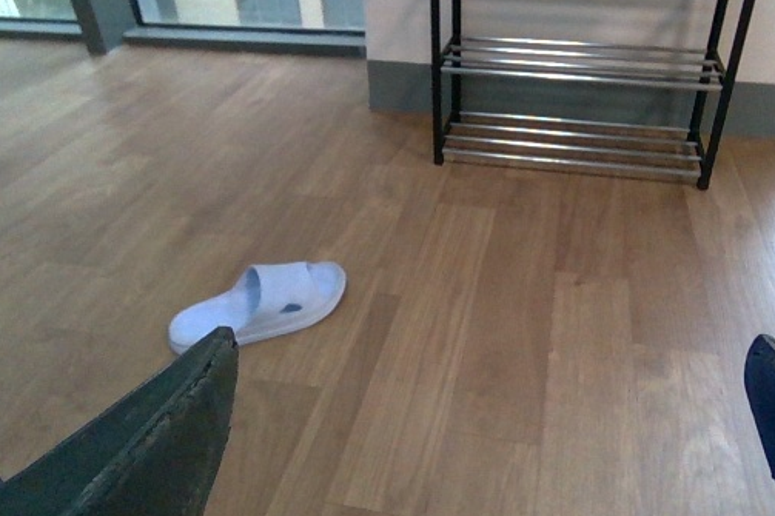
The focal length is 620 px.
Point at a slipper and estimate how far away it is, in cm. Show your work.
Position in the image: (276, 298)
Opposite edges: (170, 325), (346, 280)
Size in pixels = √((346 - 170)² + (325 - 280)²) = 182 px
Actual size ≈ 24.1 cm
Depth = focal length × actual size / size in pixels = 620 × 24.1 / 182 = 82.1 cm
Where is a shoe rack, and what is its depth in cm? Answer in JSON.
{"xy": [674, 154], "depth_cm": 123.4}
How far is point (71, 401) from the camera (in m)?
0.727
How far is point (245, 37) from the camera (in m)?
1.785
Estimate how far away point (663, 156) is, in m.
1.226
